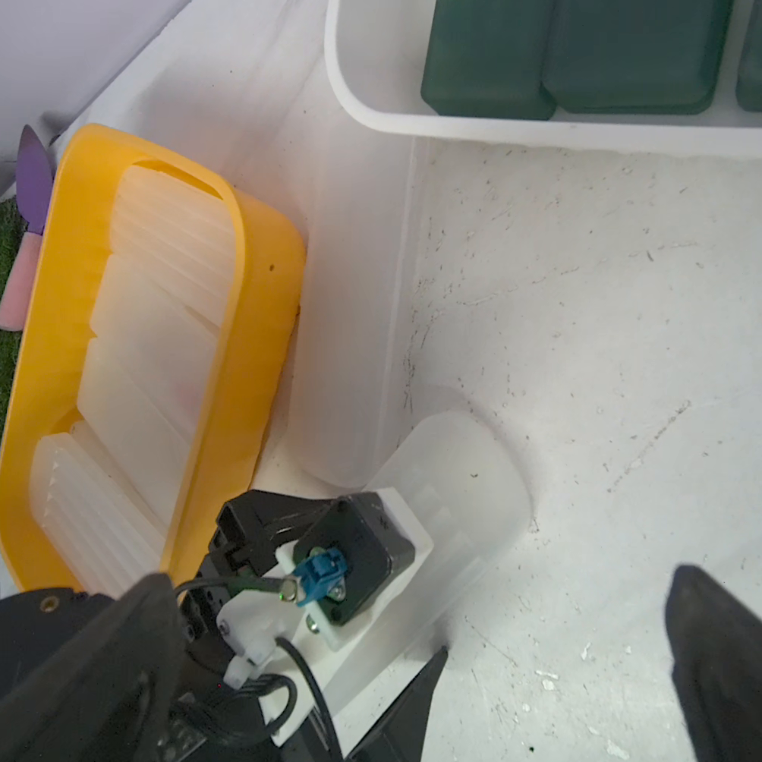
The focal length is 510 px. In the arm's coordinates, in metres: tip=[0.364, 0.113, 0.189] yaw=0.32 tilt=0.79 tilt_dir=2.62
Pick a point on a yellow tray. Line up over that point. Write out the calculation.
Yellow tray: pixel (102, 151)
Spot straight below the gripper: (623, 456)
Offset right in the image ≈ -0.377 m
Offset up in the image ≈ 0.192 m
Image right, in the arm's axes = (cos(yaw), sin(yaw)) = (cos(0.32), sin(0.32)) = (0.949, 0.315)
Image up, in the arm's axes = (-sin(yaw), cos(yaw)) = (-0.315, 0.949)
Move = offset right × image right + offset up × image up = -0.377 × (0.949, 0.315) + 0.192 × (-0.315, 0.949) = (-0.418, 0.063) m
New position = tip + move = (0.364, 0.113) + (-0.418, 0.063) = (-0.054, 0.176) m
Distance to move = √((-0.418)² + 0.063²) = 0.423 m
Lined up before moving (within 0.02 m)? 0.423 ≥ 0.02, so no
